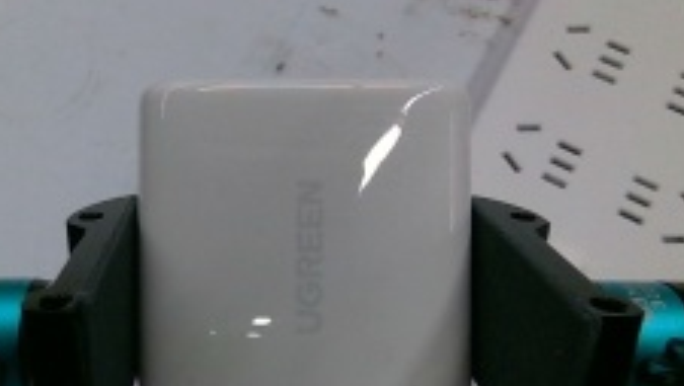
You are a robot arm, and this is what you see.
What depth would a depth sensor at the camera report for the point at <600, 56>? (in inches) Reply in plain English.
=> The camera depth at the point at <600, 56> is 9.4 inches.
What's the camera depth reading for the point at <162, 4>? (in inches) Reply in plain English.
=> The estimated depth of the point at <162, 4> from the camera is 10.6 inches.
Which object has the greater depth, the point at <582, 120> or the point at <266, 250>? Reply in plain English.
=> From the camera's viewpoint, the farther of the point at <582, 120> and the point at <266, 250> is the point at <582, 120>.
